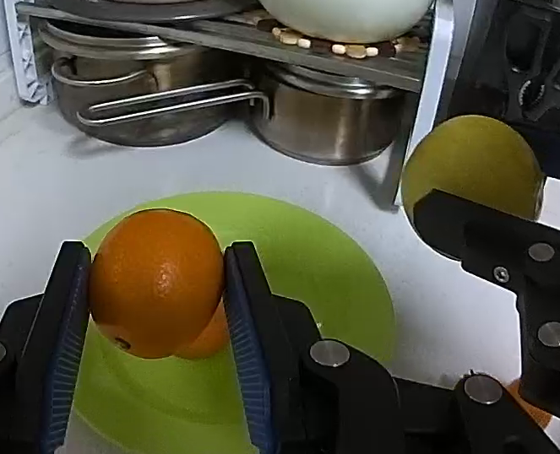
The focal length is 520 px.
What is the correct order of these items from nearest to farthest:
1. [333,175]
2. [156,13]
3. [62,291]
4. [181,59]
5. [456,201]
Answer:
[62,291]
[456,201]
[156,13]
[181,59]
[333,175]

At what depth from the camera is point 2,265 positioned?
34.8 cm

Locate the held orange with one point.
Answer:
(157,283)

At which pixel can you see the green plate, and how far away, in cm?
(340, 269), 36.7 cm

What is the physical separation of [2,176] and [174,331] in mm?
388

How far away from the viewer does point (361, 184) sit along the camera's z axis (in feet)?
1.532

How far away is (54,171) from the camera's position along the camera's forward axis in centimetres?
43.5

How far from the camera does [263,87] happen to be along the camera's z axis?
1.498 feet

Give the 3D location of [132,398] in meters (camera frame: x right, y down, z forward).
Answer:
(-0.079, 0.101, 0.280)

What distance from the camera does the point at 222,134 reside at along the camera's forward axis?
19.88 inches

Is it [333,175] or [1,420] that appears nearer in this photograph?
[1,420]

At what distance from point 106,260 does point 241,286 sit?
31mm

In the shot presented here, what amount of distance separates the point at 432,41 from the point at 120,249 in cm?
28.4

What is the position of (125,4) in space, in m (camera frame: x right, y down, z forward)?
(-0.130, -0.191, 0.402)

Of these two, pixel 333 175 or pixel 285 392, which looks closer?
pixel 285 392

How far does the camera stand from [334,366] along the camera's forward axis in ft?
0.259

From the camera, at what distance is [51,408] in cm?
6.9

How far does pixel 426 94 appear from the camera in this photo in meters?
0.349

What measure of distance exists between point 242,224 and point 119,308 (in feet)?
0.944
